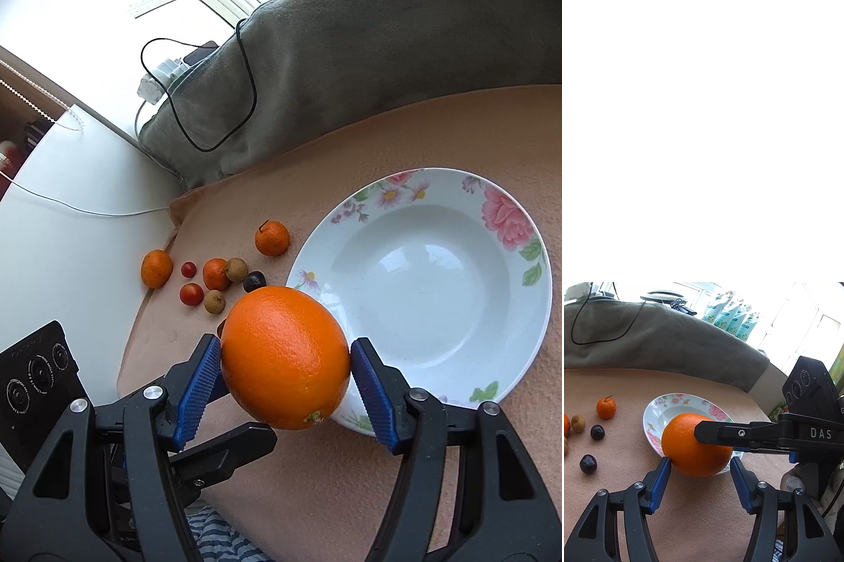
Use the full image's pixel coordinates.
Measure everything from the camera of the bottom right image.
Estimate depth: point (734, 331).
About 488 mm.

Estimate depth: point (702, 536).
About 116 mm.

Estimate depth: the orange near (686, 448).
About 106 mm.

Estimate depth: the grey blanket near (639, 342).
About 240 mm.

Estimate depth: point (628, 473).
About 139 mm.

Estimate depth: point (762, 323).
About 1022 mm.

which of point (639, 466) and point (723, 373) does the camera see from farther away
Point (723, 373), I'd say.

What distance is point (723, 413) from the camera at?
Maybe 283 mm.

